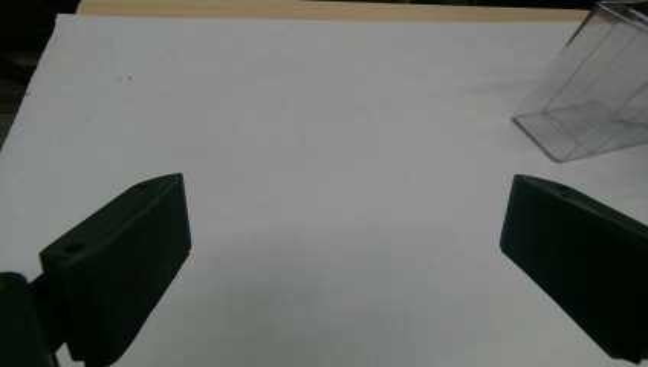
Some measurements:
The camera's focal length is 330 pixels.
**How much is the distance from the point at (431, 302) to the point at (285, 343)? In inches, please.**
3.2

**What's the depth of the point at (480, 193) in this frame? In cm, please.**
23.8

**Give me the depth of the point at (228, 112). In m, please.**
0.253

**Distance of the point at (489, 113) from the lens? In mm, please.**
303

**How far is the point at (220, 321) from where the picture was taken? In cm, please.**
15.9

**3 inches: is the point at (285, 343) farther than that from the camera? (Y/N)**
Y

